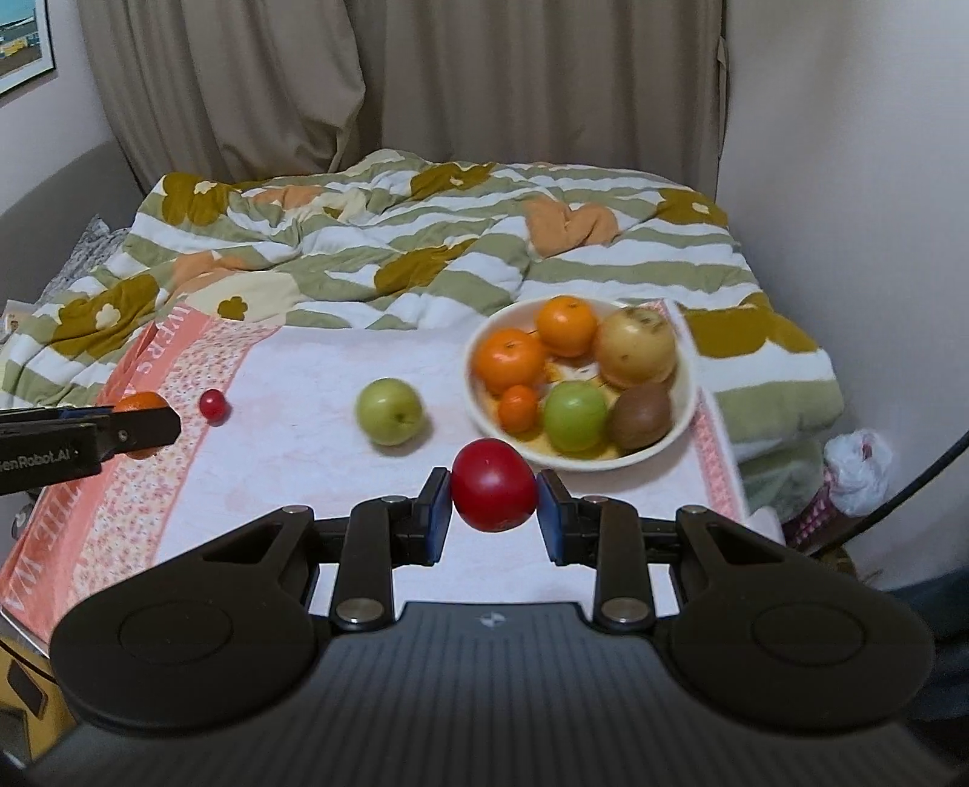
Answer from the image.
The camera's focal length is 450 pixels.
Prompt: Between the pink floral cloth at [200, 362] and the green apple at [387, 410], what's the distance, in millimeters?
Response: 284 mm

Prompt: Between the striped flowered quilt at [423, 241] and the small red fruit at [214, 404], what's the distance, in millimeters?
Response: 663 mm

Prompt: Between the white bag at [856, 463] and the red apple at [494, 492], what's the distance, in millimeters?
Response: 791 mm

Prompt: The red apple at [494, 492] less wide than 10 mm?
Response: No

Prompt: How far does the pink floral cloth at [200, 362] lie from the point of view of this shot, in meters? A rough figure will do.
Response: 0.45 m

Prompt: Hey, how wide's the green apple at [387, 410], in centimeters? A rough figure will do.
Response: 5 cm

